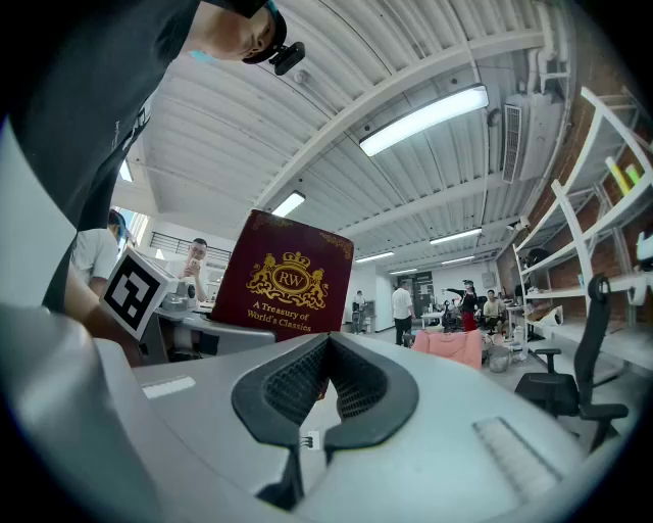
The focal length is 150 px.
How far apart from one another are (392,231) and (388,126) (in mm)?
2931

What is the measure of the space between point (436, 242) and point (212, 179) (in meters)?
4.626

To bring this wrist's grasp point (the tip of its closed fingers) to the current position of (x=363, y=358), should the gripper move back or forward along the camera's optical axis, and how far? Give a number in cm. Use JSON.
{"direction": "back", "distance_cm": 3.0}

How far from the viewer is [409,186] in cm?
218.2

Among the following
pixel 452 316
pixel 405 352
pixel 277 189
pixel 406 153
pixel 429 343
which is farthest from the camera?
pixel 452 316

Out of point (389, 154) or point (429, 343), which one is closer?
point (429, 343)

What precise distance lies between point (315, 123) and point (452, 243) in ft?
16.989

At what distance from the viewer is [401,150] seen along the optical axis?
1599 mm

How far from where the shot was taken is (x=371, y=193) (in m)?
2.421

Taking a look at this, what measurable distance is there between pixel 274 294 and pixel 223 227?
13.377 feet

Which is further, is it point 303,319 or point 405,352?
point 303,319

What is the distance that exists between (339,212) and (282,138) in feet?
5.829

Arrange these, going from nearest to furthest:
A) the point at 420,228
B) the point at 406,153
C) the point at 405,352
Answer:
the point at 405,352
the point at 406,153
the point at 420,228

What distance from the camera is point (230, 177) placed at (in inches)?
78.21

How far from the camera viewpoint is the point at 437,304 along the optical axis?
4.801 meters

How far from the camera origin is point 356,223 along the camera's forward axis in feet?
10.996

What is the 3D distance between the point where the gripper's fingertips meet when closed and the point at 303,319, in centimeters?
6.6

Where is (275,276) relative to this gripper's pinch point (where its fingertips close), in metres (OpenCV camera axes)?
(-0.052, -0.031, 0.063)

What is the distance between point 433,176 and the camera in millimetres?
1907

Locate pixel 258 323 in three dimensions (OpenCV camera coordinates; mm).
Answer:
(-75, 71, 150)

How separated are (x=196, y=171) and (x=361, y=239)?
3934 millimetres

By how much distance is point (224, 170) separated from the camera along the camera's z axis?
1840mm

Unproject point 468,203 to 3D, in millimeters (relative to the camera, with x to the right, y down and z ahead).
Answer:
(2796, -1062, 2346)

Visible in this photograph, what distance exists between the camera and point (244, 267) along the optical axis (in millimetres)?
162

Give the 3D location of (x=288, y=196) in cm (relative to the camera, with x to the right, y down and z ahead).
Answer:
(-55.1, -83.0, 200.0)

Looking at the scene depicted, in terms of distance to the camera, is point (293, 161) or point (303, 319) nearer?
point (303, 319)

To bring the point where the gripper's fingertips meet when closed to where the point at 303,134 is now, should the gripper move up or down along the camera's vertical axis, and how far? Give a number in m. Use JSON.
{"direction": "up", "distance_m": 1.438}
